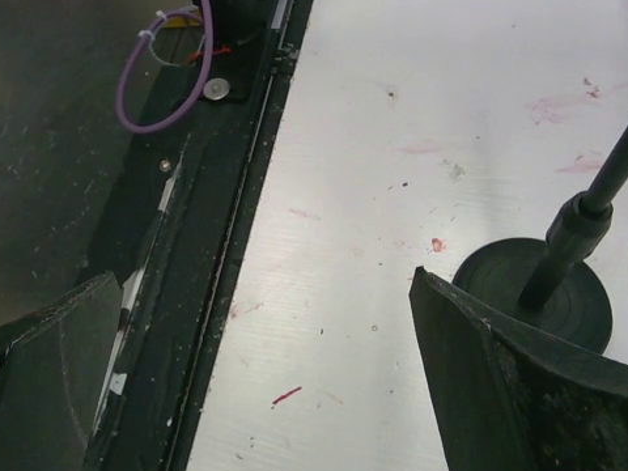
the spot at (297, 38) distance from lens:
559 mm
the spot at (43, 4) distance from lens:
648 mm
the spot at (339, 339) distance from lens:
396 mm
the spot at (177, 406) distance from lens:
388 mm
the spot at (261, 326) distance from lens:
408 mm
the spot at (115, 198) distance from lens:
483 mm
